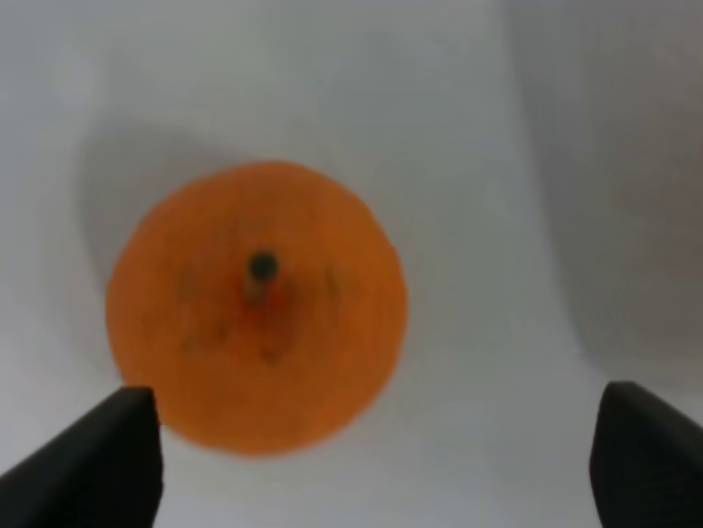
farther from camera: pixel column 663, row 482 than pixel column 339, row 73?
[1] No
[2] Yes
1
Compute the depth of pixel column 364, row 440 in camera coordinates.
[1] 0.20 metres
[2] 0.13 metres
1
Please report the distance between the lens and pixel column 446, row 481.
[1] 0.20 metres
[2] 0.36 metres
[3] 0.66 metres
1
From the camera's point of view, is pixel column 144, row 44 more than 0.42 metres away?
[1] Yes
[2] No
2
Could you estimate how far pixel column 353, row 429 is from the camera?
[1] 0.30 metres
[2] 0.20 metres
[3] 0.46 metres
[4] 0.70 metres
2
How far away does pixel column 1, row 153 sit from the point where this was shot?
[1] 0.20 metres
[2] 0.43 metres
1
